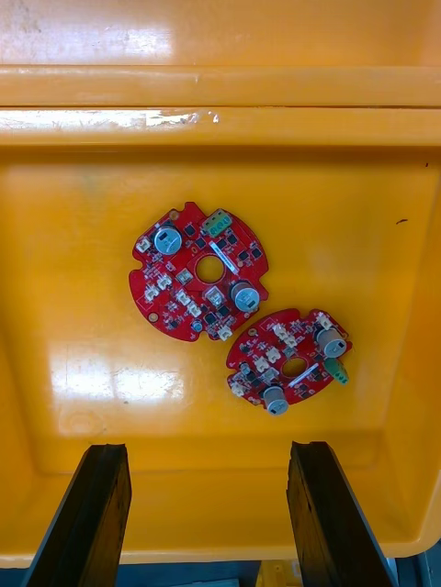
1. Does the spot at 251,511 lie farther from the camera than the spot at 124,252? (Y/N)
Y
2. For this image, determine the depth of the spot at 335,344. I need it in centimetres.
17.3
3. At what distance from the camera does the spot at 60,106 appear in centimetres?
15.1
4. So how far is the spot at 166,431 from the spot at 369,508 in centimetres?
17.3
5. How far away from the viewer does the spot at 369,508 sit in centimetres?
28.3
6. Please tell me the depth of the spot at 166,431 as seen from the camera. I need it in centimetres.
29.5
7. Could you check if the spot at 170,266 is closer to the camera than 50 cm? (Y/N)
Y
